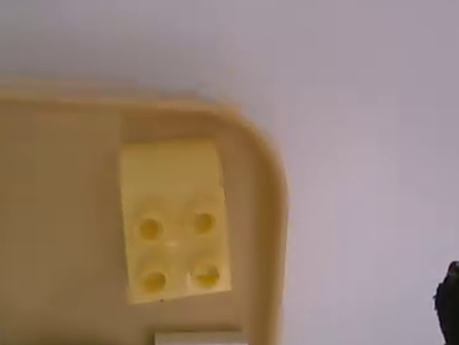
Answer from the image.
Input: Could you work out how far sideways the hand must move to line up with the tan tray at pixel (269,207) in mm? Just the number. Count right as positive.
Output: 21
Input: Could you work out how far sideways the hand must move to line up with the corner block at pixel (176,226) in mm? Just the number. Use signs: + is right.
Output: -11
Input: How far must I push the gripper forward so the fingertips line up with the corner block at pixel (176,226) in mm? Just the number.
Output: 51
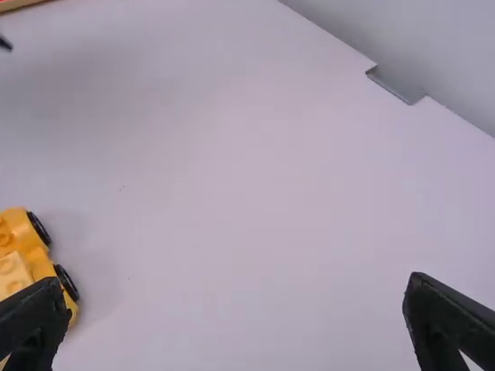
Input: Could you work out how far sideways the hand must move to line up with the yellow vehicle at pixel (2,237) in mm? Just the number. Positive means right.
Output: -153
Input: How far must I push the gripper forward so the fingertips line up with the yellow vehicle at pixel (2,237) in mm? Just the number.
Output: 114
